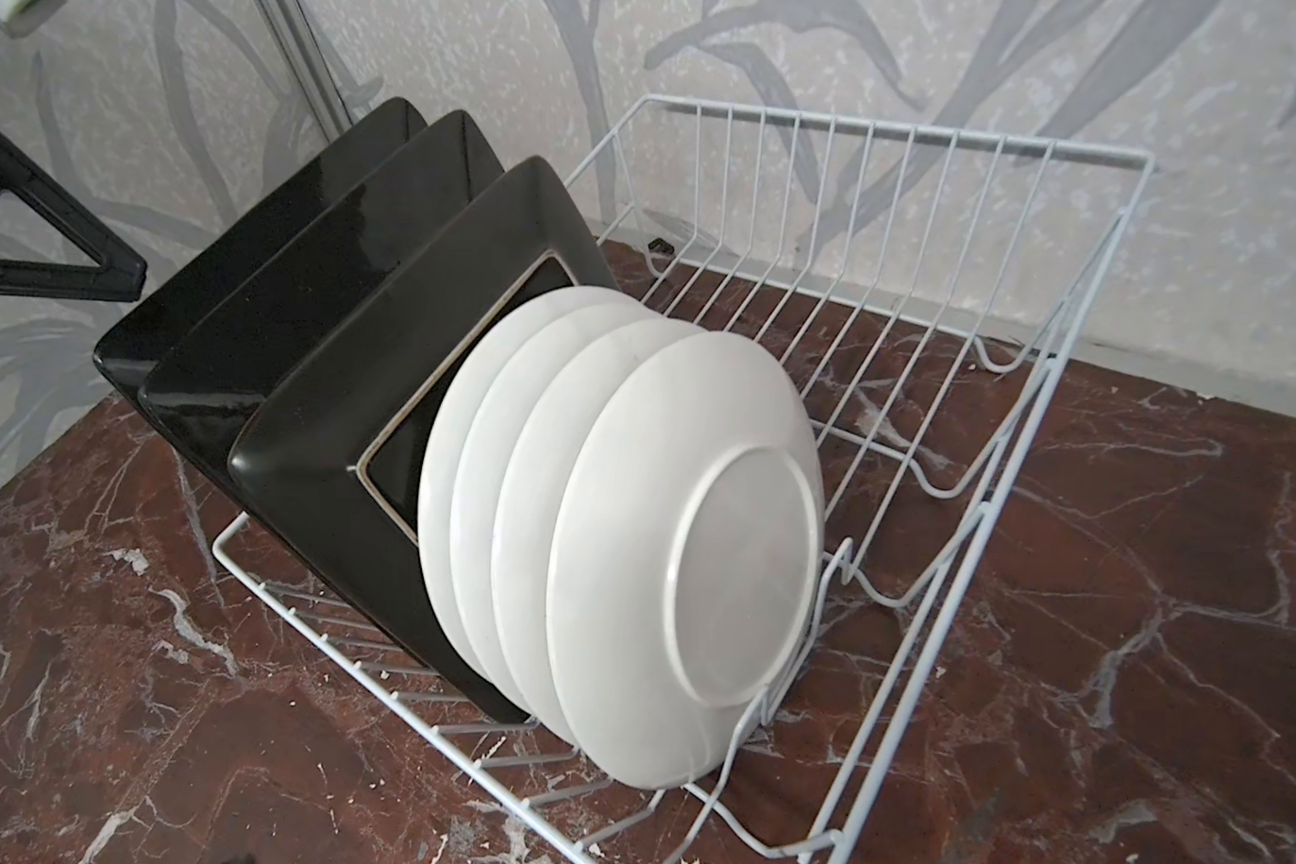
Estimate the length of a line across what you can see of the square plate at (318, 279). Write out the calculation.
Physical size ≈ 21.0 cm
Opposite edges: (178, 448), (463, 112)
Size in pixels = √((463 − 178)² + (448 − 112)²) = 441 px
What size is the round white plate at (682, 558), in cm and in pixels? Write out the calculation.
Physical size ≈ 19.0 cm
Opposite edges: (633, 785), (736, 335)
Size in pixels = √((736 − 633)² + (785 − 335)²) = 462 px
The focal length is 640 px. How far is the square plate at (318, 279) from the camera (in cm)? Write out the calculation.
Distance from the camera = focal length × physical size / size in pixels = 640 × 21.0 / 441 = 30.5 cm
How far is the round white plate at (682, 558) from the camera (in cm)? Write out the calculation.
Distance from the camera = focal length × physical size / size in pixels = 640 × 19.0 / 462 = 26.3 cm
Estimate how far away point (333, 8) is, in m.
0.68
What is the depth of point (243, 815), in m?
0.39
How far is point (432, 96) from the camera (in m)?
0.68
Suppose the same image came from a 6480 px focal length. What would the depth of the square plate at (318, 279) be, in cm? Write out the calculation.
Distance from the camera = focal length × physical size / size in pixels = 6480 × 21.0 / 441 = 308.6 cm
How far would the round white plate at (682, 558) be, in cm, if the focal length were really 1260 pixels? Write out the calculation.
Distance from the camera = focal length × physical size / size in pixels = 1260 × 19.0 / 462 = 51.8 cm
